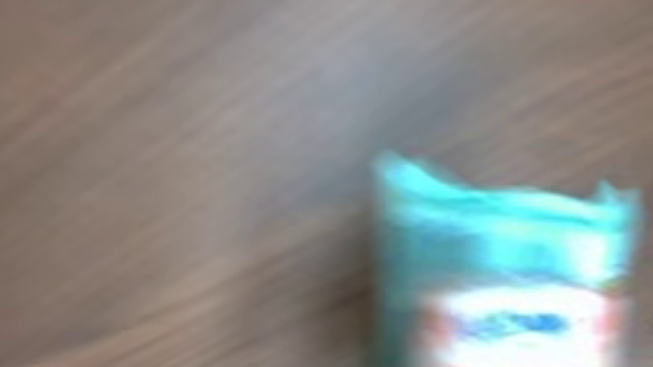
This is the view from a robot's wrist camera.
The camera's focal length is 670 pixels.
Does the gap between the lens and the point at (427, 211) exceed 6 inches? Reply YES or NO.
YES

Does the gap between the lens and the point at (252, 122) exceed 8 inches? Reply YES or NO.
YES

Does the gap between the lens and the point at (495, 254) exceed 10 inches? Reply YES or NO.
NO

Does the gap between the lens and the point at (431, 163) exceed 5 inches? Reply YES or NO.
YES

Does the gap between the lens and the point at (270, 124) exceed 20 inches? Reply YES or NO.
NO

